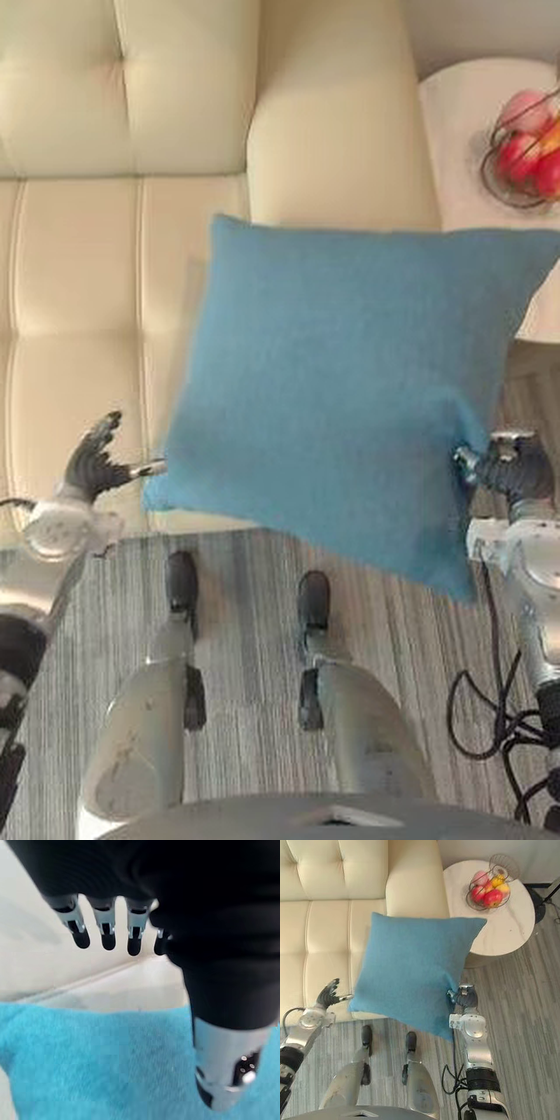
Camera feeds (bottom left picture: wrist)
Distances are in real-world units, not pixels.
What's the spatial distance between the point at x=87, y=1001 and the point at x=17, y=1019? -> 64mm.
Say how much deeper the point at x=17, y=1025 sits than the point at x=268, y=872. -> 111mm.
How far back from the lens is the point at x=209, y=1068? -> 73mm.
